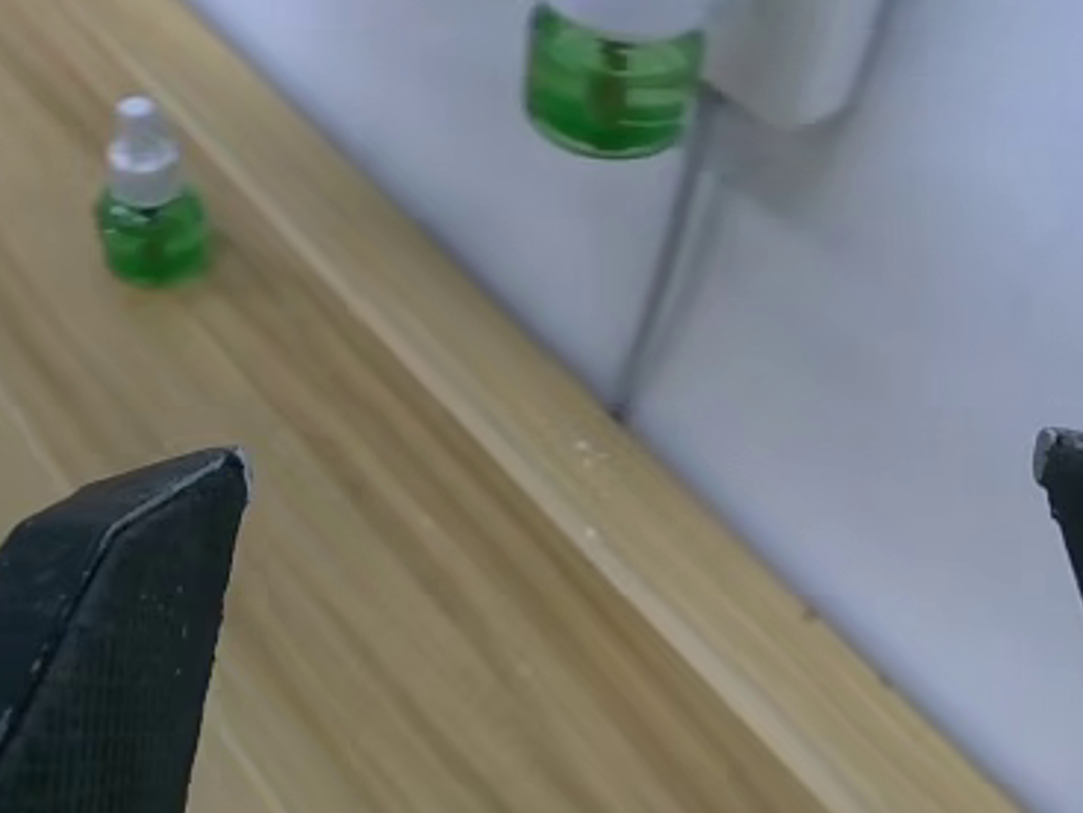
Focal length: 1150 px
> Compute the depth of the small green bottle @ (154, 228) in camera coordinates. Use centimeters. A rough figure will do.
48
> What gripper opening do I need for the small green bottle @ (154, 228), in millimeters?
36
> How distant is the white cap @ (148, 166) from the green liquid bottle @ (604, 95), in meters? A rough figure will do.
0.25
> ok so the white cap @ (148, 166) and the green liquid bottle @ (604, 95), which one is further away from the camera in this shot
white cap
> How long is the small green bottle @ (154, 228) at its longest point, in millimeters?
78
